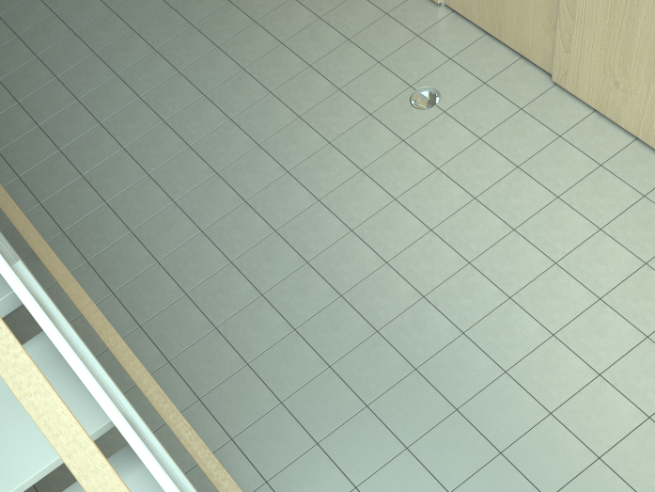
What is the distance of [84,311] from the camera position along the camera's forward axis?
11.9 feet

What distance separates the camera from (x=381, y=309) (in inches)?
173

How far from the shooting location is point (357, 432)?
394 cm

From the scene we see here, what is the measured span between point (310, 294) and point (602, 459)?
181 centimetres

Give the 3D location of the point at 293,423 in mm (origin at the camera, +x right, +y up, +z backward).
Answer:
(-176, -889, -4036)

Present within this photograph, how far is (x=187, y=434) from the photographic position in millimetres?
3115

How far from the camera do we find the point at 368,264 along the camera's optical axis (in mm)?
4618

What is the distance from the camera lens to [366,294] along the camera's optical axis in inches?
177

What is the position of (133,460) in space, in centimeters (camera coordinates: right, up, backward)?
(-65, -70, -260)

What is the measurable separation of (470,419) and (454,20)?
2.93 meters

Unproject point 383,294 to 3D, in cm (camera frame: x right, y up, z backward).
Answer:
(31, -26, -447)

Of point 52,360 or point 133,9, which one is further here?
point 133,9

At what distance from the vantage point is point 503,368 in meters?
4.04

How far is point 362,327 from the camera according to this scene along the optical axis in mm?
4350

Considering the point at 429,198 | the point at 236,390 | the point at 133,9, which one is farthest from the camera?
the point at 133,9

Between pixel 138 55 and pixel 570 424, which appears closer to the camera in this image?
pixel 570 424

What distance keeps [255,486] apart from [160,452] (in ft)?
4.85

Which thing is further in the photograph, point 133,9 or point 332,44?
point 133,9

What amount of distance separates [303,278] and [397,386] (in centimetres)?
91

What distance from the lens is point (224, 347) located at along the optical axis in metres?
4.42

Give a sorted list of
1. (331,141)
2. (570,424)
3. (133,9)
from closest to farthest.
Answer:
(570,424) < (331,141) < (133,9)

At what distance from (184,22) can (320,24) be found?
101 cm

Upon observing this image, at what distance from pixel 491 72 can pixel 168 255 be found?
90.0 inches
